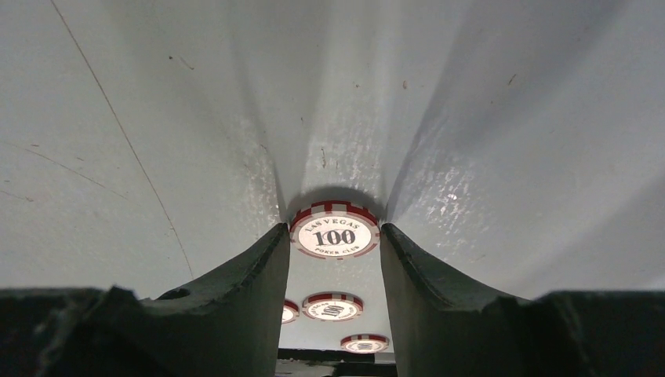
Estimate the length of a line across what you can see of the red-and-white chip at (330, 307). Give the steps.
Real span: about 3.8 cm
Edge pixels: (303, 307), (362, 307)
Apparent span = 362 - 303 = 59 px
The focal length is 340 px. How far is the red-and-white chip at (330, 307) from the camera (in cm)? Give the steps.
Depth = focal length * real span / apparent span = 340 * 3.8 / 59 = 21.9 cm
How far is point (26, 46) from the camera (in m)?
0.090
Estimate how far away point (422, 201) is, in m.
0.139
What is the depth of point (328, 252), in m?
0.157
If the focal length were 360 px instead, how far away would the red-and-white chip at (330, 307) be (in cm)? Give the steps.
Depth = focal length * real span / apparent span = 360 * 3.8 / 59 = 23.2 cm
